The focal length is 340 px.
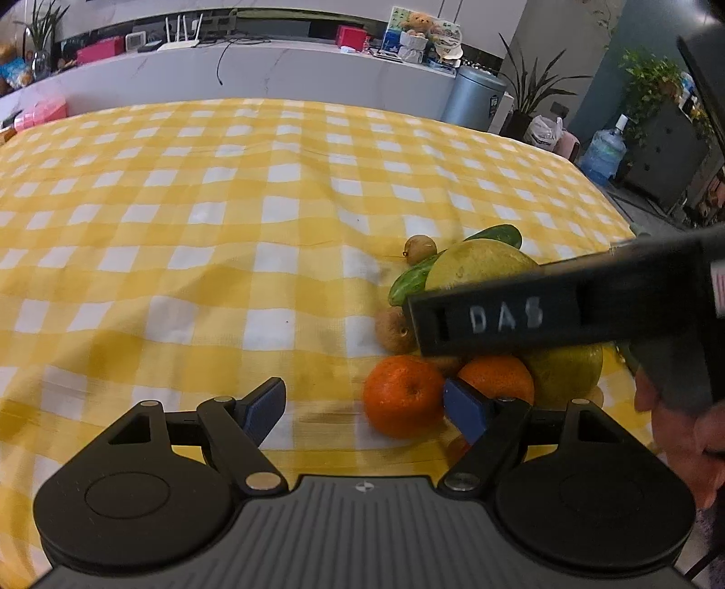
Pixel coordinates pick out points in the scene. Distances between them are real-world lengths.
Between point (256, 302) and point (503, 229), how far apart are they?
20.5cm

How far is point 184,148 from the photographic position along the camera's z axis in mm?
303

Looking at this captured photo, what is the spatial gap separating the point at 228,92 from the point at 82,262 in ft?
4.88

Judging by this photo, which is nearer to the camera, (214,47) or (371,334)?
(371,334)

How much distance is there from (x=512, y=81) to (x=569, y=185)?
67.32 inches

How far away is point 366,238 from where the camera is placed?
26.6cm

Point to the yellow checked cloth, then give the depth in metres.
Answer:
(227, 218), 0.246 metres

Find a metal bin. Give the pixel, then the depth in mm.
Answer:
(474, 102), 1326 mm

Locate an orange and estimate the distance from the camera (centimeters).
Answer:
(403, 394), 15.4 centimeters

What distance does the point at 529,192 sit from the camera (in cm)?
41.0

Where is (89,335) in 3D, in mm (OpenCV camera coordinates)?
(-167, 20, 154)

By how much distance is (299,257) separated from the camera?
0.760 ft

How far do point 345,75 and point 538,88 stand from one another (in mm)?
1146

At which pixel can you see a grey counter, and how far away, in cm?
(272, 73), 125.0 cm

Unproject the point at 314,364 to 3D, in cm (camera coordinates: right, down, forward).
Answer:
(-2.8, 3.5, 18.7)

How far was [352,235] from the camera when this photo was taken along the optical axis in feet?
0.84

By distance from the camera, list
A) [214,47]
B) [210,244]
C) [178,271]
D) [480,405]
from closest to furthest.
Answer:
[480,405]
[178,271]
[210,244]
[214,47]

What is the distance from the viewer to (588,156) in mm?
1881

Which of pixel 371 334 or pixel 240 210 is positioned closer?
pixel 371 334

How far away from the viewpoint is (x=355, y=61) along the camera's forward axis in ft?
4.22

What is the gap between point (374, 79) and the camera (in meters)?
1.37

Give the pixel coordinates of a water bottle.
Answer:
(605, 154)
